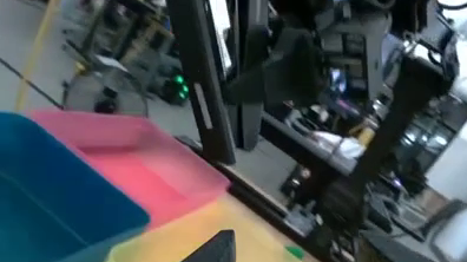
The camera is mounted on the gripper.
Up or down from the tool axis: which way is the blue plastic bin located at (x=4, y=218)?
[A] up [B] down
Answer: B
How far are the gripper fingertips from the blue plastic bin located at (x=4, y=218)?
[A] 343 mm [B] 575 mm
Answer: A
